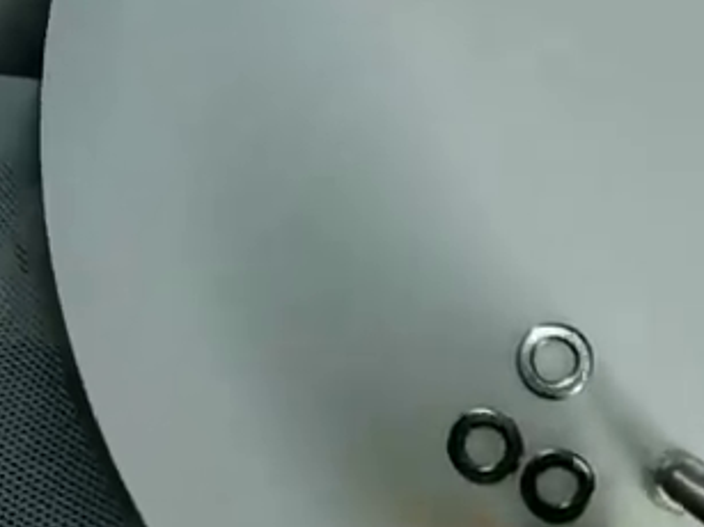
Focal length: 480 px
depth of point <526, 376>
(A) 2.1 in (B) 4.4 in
B
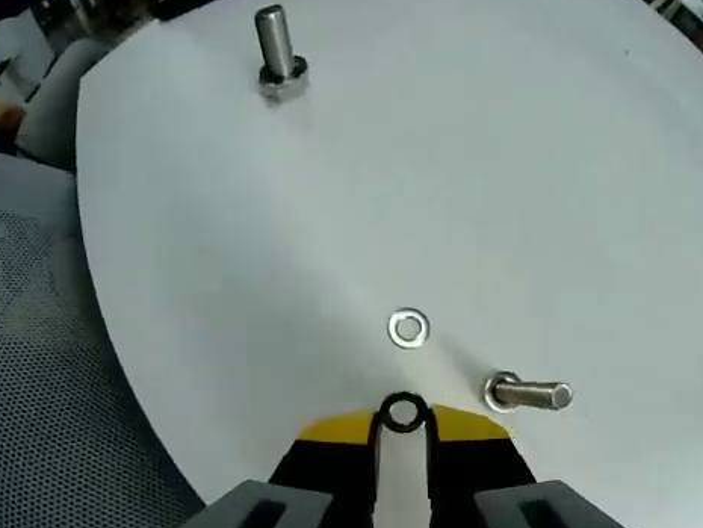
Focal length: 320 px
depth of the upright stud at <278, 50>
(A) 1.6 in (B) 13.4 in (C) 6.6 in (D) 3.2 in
C
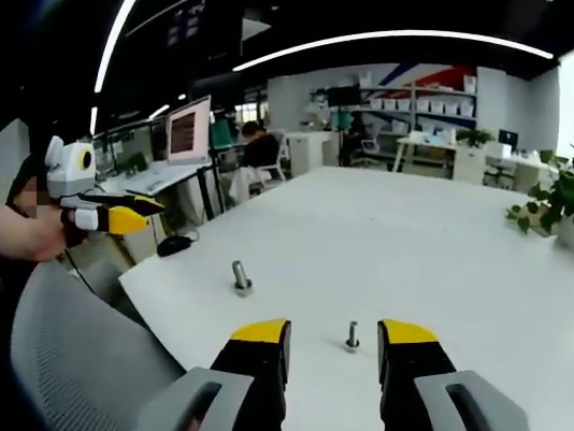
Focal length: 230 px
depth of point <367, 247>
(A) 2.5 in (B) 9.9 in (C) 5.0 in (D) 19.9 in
D
